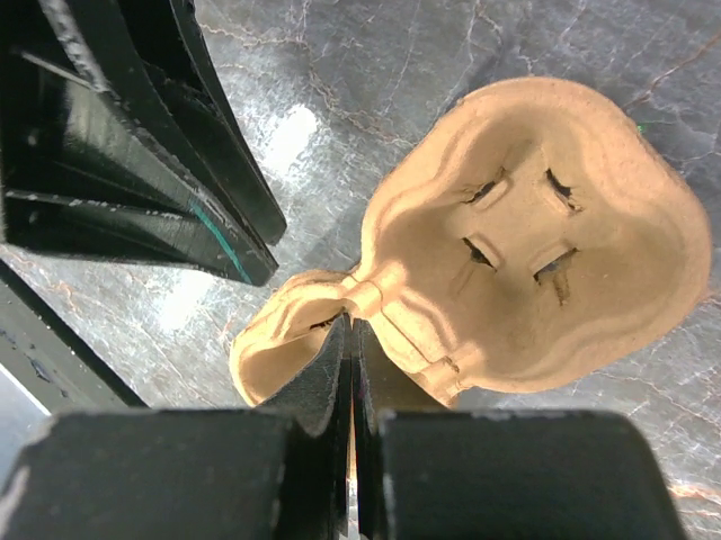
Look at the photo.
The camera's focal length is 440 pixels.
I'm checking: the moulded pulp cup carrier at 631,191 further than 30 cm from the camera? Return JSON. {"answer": false}
